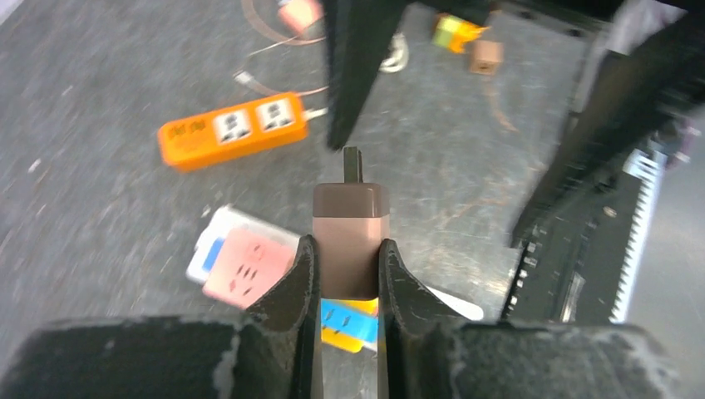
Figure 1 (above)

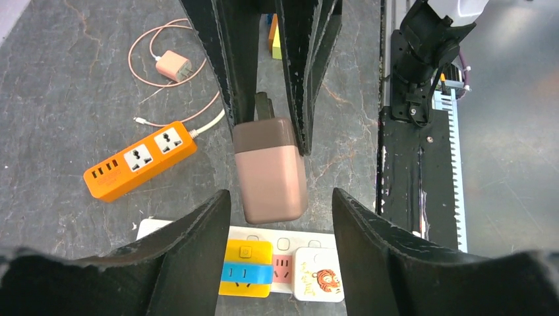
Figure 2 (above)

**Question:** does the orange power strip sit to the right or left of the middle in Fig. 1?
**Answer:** left

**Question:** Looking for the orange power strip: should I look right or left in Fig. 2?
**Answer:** left

